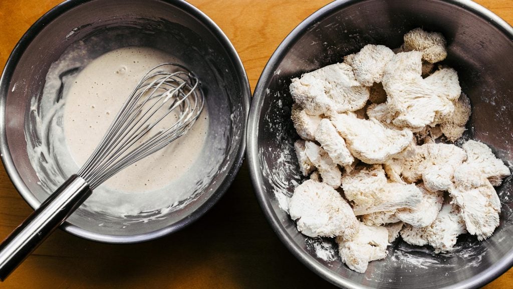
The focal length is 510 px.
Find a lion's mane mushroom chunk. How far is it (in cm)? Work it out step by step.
Position in the image: (328, 90)
Endpoints: (291, 90), (367, 90)
Size in pixels = 367 − 291 = 76 px
Actual size ≈ 6.8 cm
Depth = focal length × actual size / size in pixels = 510 × 6.8 / 76 = 45.6 cm
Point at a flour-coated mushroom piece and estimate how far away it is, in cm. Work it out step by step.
Position in the image: (429, 165)
Endpoints: (385, 170), (465, 159)
Size in pixels = √((465 − 385)² + (170 − 159)²) = 81 px
Actual size ≈ 7.1 cm
Depth = focal length × actual size / size in pixels = 510 × 7.1 / 81 = 44.7 cm
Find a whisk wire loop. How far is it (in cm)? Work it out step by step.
Position in the image: (147, 121)
Endpoints: (85, 180), (193, 75)
Size in pixels = √((193 − 85)² + (180 − 75)²) = 151 px
Actual size ≈ 15.1 cm
Depth = focal length × actual size / size in pixels = 510 × 15.1 / 151 = 51.0 cm
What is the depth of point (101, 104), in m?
0.519
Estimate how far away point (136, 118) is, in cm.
51.8
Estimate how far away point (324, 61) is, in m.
0.465
